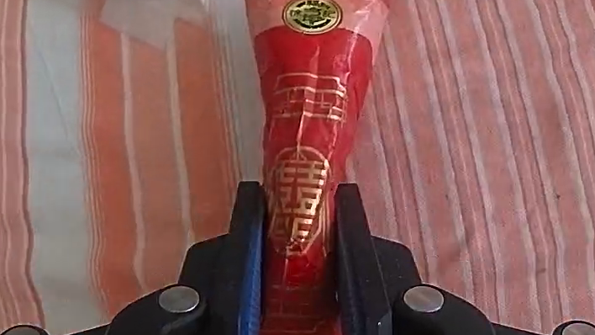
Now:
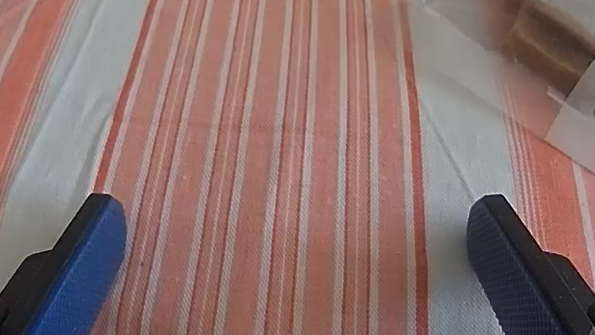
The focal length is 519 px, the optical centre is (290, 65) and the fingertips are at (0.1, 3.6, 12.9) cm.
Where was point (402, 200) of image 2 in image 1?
[15, 96]
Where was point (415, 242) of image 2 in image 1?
[21, 127]
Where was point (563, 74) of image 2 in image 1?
out of view
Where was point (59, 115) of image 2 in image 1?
out of view
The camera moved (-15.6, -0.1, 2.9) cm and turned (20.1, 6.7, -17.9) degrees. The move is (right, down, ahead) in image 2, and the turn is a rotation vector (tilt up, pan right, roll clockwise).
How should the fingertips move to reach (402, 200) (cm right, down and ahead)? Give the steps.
In image 1: (15, 96)
Lens distortion: too large to triangulate
Depth by eye ~ 12.3 cm
Right of the camera ~ 2.8 cm
Down from the camera ~ 3.3 cm
Offset = (right, down, depth) - fingertips = (2.8, 3.3, 12.3) - (0.1, 3.6, 12.9) = (2.7, -0.3, -0.6) cm
Is that point where the fingertips would close? maybe
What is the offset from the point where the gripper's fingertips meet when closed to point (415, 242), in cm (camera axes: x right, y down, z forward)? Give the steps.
In image 1: (21, 127)
Lens distortion: too large to triangulate
Depth by eye ~ 11.6 cm
Right of the camera ~ 3.0 cm
Down from the camera ~ 4.2 cm
Offset = (right, down, depth) - fingertips = (3.0, 4.2, 11.6) - (0.1, 3.6, 12.9) = (2.9, 0.6, -1.3) cm
Is that point where the fingertips would close? maybe
